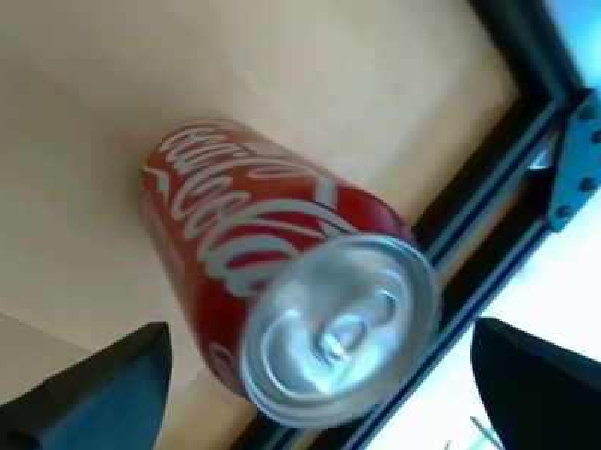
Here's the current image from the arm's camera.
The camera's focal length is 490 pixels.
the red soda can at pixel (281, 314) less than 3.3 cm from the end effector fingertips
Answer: yes
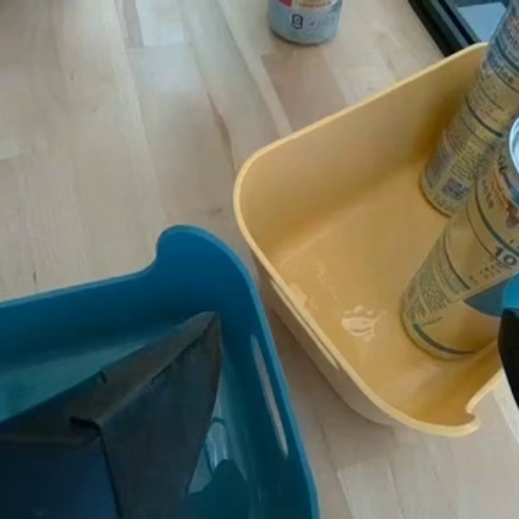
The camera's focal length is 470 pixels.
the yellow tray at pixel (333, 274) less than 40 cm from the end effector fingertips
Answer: yes
